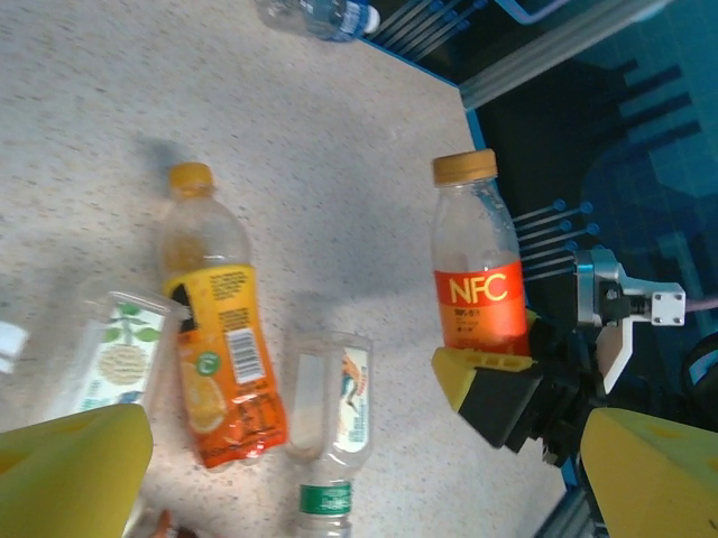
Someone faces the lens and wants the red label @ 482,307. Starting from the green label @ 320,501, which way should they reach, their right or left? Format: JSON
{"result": "left"}
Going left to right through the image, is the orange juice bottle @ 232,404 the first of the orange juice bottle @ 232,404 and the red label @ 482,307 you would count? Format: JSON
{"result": "yes"}
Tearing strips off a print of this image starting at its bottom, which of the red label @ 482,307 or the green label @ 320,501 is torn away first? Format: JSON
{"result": "the green label"}
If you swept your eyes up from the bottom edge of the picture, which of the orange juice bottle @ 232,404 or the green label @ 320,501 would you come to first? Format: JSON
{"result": "the green label"}
